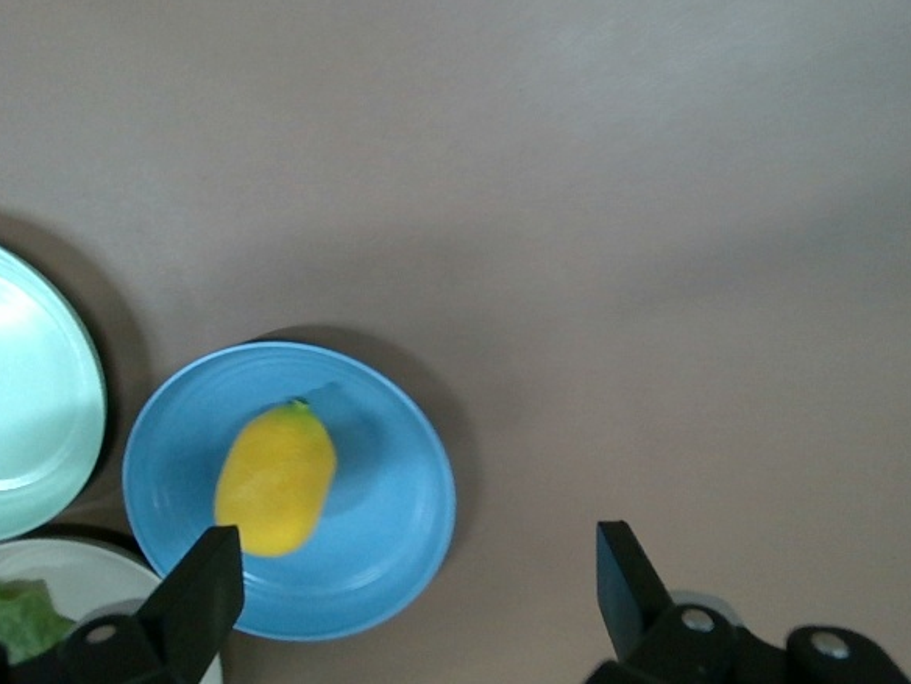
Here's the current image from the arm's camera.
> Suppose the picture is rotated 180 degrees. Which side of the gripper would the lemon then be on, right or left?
right
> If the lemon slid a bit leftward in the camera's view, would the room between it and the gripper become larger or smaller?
larger
